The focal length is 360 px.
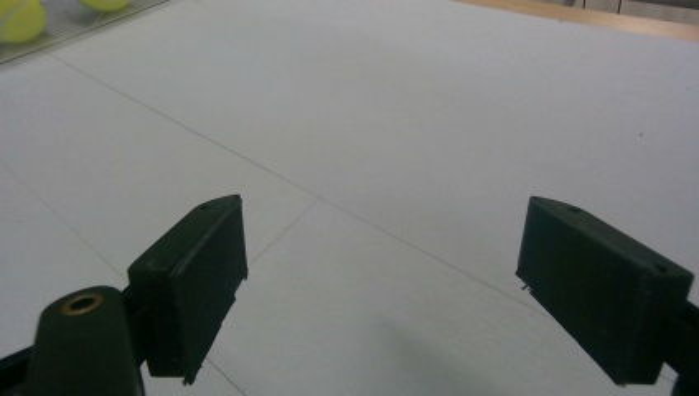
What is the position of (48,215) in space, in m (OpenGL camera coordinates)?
(-0.170, -0.010, -0.201)

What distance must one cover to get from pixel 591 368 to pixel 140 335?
0.492ft

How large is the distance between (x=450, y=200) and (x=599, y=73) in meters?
0.18

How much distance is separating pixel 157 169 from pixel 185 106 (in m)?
0.07

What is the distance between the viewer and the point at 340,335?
0.479ft

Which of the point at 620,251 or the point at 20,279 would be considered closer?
the point at 620,251

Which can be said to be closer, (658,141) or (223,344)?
(223,344)

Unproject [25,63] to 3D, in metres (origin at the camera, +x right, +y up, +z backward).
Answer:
(-0.304, 0.126, -0.336)

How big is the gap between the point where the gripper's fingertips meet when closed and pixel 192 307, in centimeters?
6.0

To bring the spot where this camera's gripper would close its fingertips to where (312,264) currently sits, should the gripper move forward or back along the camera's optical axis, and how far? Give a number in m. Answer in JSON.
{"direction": "forward", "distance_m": 0.058}

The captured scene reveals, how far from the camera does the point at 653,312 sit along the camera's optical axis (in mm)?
63

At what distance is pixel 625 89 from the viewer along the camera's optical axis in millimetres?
254

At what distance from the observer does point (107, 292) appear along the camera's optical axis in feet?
0.21

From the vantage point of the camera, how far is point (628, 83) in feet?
0.85

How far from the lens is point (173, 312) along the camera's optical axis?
6.6cm

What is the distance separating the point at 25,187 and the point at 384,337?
0.769ft

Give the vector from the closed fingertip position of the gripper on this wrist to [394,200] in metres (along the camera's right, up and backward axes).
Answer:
(0.016, 0.005, -0.082)

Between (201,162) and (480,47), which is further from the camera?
(480,47)

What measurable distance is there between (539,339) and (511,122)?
0.473 ft

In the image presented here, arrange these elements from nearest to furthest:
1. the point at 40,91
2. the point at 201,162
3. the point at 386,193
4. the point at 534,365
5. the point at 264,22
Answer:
the point at 534,365 < the point at 386,193 < the point at 201,162 < the point at 40,91 < the point at 264,22

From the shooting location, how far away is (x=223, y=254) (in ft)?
0.27

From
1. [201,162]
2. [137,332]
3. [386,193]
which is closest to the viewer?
[137,332]

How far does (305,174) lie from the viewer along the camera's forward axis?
8.37 inches

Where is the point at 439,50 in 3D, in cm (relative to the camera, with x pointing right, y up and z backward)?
(7.8, 12.6, -30.7)

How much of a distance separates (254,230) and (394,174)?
0.08 m

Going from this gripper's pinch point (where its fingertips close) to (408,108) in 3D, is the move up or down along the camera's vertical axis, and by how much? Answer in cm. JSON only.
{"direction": "up", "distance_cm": 7.0}

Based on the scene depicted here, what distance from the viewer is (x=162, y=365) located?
6.9 centimetres
